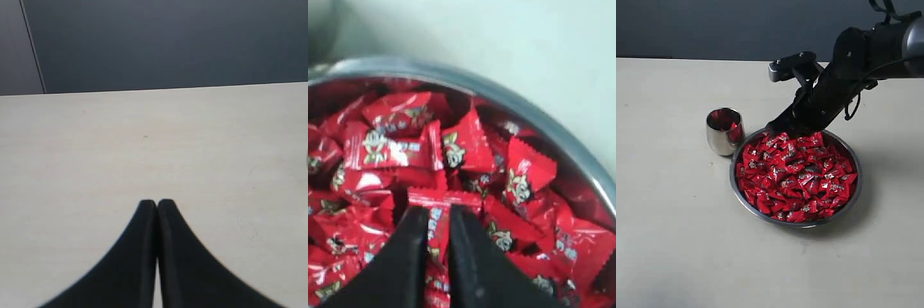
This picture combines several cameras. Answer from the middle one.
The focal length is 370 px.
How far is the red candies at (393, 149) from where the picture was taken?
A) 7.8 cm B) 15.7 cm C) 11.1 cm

B

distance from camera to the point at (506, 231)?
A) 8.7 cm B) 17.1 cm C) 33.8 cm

B

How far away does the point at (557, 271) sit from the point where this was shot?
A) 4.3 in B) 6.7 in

B

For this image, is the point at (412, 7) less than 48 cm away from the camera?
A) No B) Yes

B

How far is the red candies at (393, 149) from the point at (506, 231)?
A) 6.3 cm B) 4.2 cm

A

